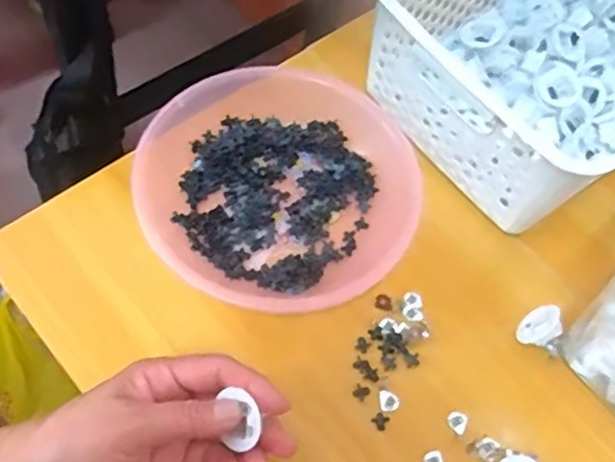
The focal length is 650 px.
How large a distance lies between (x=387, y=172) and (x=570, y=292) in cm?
15.5

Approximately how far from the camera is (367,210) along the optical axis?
0.47 meters

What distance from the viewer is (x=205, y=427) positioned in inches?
13.35

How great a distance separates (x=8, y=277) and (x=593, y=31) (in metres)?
0.50

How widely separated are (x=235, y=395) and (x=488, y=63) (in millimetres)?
351

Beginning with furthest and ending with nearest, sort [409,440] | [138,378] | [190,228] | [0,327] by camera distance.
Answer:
[0,327] > [190,228] > [409,440] > [138,378]

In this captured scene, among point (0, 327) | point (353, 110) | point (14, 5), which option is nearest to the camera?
point (353, 110)

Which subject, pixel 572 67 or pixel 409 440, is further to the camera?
pixel 572 67

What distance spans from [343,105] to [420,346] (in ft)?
0.63

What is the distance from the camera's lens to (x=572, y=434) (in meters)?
0.42

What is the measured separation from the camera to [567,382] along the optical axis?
439 mm

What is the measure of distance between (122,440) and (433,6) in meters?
0.40

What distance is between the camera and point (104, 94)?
2.328 ft

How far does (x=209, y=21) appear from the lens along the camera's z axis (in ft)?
3.87

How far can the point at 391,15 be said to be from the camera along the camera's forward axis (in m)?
0.46

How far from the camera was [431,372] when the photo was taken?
426mm

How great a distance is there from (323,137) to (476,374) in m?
0.20

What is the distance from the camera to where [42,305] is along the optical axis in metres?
0.45

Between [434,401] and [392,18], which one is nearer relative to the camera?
[434,401]

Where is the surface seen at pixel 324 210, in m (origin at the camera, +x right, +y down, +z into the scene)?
(0.012, -0.015, 0.473)

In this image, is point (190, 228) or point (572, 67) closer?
point (190, 228)

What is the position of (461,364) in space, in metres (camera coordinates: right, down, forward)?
(0.102, 0.088, 0.433)

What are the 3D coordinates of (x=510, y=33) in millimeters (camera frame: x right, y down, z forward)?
(167, -162, 539)
